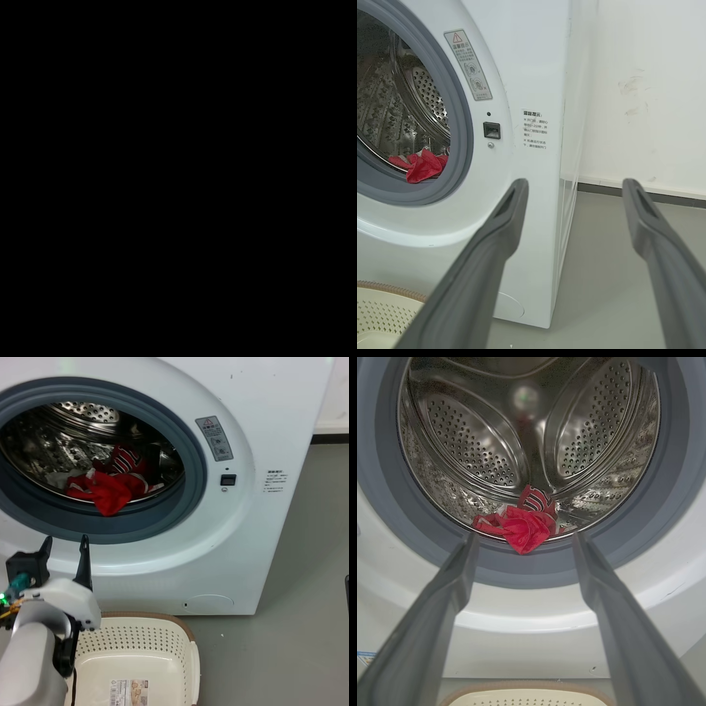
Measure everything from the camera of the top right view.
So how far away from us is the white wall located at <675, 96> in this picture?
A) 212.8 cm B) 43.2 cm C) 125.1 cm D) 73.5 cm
D)
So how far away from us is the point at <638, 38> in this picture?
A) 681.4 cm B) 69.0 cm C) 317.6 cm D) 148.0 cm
B)
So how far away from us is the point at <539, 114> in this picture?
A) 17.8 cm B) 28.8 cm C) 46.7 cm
B)
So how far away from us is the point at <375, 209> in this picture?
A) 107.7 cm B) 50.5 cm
B)
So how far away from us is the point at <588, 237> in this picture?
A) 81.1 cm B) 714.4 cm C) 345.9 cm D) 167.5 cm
A)
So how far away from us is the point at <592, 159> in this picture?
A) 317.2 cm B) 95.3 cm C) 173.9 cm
B)
